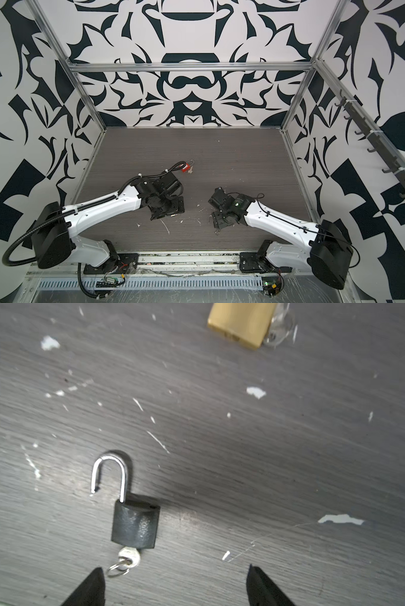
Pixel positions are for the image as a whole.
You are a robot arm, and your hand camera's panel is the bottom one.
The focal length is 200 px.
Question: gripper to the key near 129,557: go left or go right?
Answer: Left.

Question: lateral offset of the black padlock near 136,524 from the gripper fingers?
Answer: Left 27 millimeters.

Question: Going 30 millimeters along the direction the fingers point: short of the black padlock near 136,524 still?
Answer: Yep.

